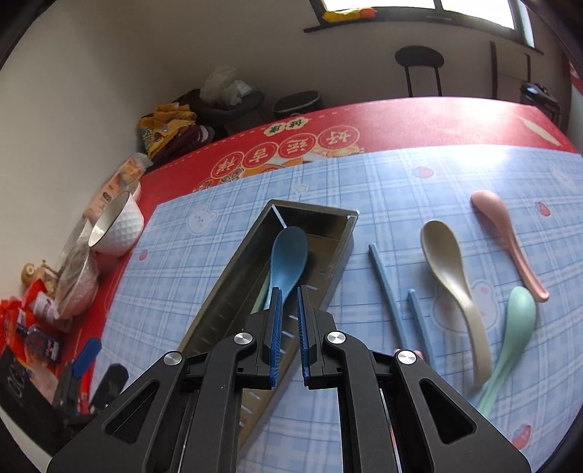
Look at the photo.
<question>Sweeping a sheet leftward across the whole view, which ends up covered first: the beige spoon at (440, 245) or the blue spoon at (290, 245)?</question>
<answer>The beige spoon.</answer>
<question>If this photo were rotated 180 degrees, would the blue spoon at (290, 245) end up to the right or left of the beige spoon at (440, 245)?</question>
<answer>Right.</answer>
